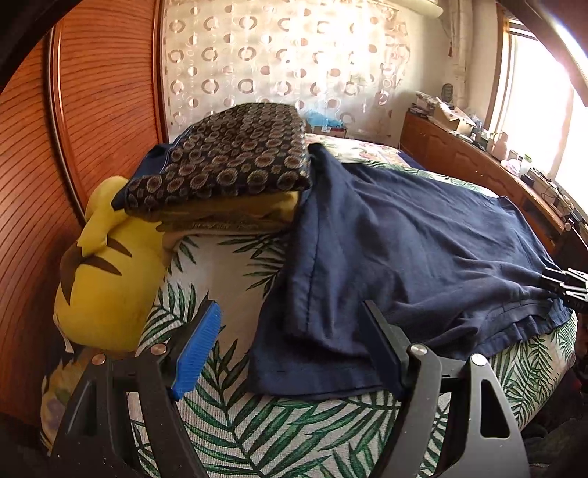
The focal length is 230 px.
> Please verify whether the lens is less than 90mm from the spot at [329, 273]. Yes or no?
No
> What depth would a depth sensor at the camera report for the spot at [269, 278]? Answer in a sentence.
Seen from the camera, the spot at [269, 278] lies at a depth of 179mm.
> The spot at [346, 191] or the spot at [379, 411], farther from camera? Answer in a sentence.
Checking the spot at [346, 191] against the spot at [379, 411], the farther from the camera turns out to be the spot at [346, 191].
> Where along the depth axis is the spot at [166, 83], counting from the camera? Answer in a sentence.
Seen from the camera, the spot at [166, 83] lies at a depth of 1356mm.
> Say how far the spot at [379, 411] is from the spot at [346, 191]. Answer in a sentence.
As the crow flies, the spot at [379, 411] to the spot at [346, 191] is 193mm.
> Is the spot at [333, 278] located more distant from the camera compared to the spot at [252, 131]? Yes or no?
No
